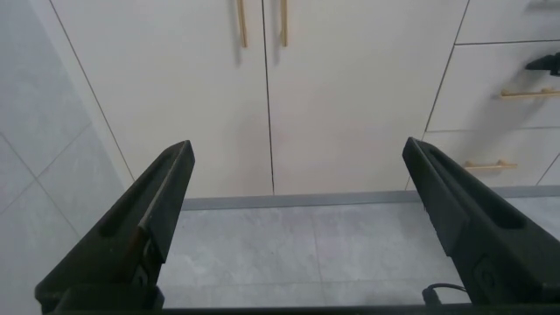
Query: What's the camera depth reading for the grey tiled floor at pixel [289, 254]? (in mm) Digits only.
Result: 866
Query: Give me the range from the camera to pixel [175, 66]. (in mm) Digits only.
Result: 621
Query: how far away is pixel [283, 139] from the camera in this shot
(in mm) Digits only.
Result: 766
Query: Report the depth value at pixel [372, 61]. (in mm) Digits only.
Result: 632
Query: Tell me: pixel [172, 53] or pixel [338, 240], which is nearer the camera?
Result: pixel [172, 53]
